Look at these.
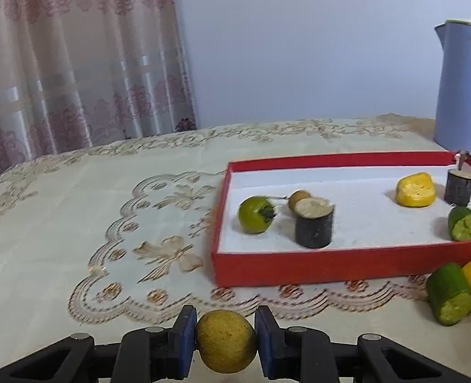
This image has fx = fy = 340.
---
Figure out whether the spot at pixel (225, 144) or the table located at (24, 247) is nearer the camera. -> The table located at (24, 247).
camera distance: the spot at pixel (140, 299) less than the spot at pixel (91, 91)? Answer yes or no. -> Yes.
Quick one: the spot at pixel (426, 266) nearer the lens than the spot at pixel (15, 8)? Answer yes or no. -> Yes.
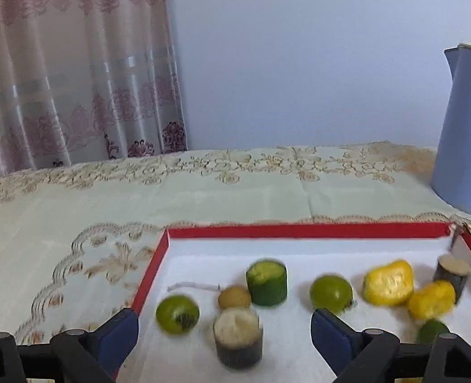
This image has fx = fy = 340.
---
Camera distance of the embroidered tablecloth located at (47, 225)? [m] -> 0.421 meters.
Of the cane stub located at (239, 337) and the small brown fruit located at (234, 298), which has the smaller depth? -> The cane stub.
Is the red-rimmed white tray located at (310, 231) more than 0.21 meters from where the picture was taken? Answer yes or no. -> Yes.
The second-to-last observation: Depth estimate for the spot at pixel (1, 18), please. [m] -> 0.639 meters.
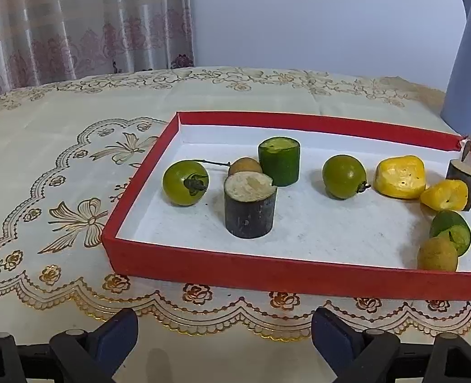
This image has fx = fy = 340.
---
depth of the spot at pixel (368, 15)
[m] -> 0.950 meters.
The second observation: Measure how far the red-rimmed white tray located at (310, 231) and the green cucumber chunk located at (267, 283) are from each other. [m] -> 0.090 meters.
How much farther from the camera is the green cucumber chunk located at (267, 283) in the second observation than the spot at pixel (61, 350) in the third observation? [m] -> 0.183 meters.
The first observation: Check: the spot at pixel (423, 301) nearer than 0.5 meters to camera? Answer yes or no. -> Yes.
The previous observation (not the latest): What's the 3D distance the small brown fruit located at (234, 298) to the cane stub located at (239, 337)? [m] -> 0.051 meters.
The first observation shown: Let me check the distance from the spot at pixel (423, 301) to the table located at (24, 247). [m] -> 0.411 meters.
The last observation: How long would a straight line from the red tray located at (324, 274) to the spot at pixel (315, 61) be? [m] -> 1.096 meters.
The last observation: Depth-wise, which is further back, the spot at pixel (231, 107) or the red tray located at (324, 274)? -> The spot at pixel (231, 107).
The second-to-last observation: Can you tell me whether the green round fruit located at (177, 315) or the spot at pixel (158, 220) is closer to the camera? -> The green round fruit located at (177, 315).
